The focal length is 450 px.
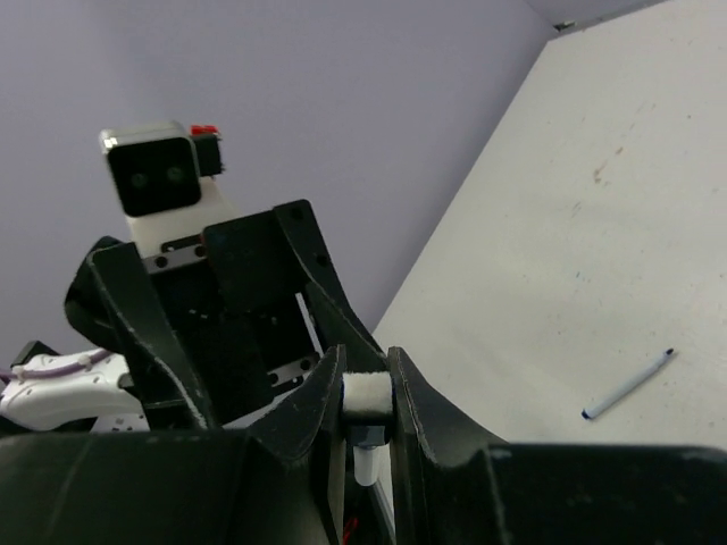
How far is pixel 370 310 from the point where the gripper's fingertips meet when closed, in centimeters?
68.1

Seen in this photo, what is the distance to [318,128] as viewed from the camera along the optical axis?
723mm

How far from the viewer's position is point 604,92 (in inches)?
21.65

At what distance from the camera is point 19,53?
60.1 centimetres

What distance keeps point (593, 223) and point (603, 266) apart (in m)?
0.06

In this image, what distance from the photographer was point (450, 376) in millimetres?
561

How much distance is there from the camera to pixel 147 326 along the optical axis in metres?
0.18

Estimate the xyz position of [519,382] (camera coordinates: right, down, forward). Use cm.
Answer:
(15.1, 10.5, 45.7)

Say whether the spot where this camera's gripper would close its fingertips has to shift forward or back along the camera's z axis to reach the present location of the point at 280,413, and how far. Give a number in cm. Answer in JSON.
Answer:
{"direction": "back", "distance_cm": 6.3}

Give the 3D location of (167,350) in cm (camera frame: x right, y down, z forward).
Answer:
(-8.3, 2.9, 17.9)

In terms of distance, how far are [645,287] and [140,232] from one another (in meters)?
0.39

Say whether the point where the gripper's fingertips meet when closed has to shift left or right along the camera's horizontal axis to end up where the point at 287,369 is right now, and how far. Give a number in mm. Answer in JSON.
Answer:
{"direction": "left", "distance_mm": 44}

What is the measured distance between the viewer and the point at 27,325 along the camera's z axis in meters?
0.69

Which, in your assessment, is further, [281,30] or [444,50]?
[444,50]

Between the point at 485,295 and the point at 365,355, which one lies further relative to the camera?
the point at 485,295

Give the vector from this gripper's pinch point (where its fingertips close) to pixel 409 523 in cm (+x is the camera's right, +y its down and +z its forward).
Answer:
(0.7, 2.0, -8.0)

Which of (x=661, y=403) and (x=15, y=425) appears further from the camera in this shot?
(x=15, y=425)

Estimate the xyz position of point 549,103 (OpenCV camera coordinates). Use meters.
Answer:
(0.258, -0.257, 0.648)

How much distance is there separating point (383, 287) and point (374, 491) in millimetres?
362

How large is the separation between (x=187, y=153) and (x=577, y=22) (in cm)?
73.9

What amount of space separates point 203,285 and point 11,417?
1.097 ft

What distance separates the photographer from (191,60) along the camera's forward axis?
0.65 meters

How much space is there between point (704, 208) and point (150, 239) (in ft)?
1.37

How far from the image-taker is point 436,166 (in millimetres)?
789

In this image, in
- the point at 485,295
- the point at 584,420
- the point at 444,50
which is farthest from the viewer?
the point at 444,50

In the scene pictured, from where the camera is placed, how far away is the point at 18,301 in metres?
0.68

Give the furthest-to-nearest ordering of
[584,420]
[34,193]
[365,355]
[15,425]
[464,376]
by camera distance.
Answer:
[34,193]
[464,376]
[15,425]
[584,420]
[365,355]
